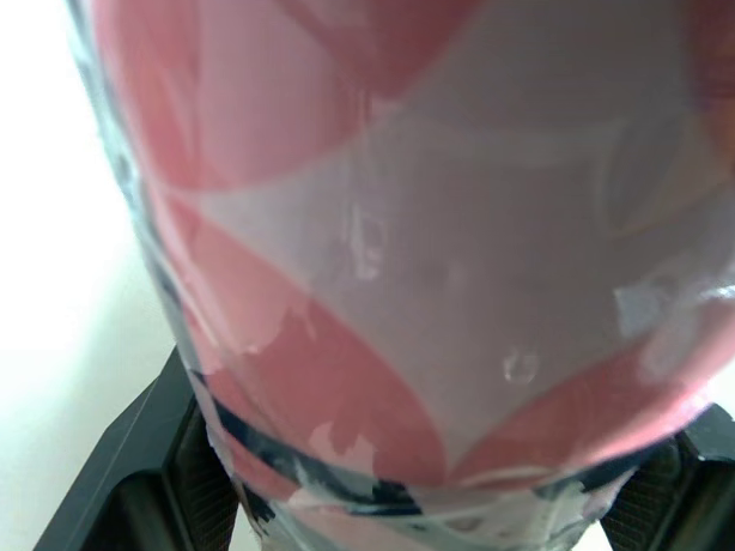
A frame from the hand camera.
point (392, 139) vs point (73, 362) closest - Point (392, 139).
depth reading for point (467, 193) - 54 mm.
sensor-to-point (405, 107) distance - 52 mm.
distance from camera to point (224, 482) - 73 mm.
distance point (699, 465) to point (174, 374) - 75 mm.
point (174, 374) depth value - 72 mm.
point (699, 465) observed depth - 59 mm.
